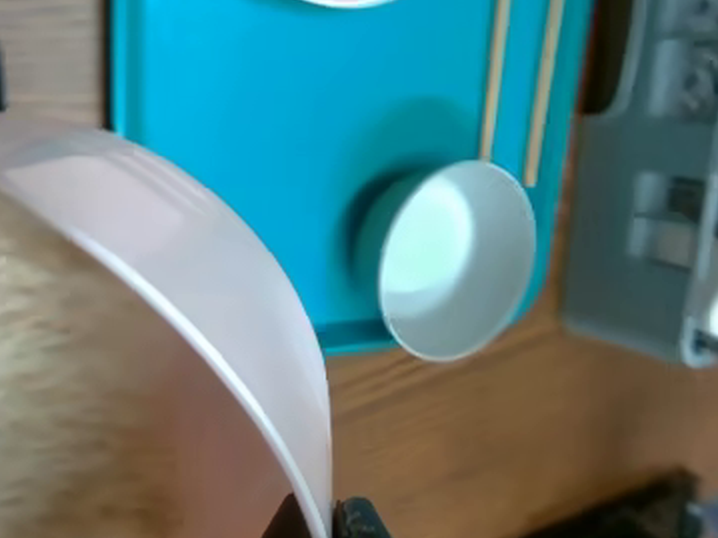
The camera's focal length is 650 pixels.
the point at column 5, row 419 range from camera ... 14.2 cm
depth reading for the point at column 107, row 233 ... 7.6 cm
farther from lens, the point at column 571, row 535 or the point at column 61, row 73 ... the point at column 571, row 535
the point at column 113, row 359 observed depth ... 13.9 cm
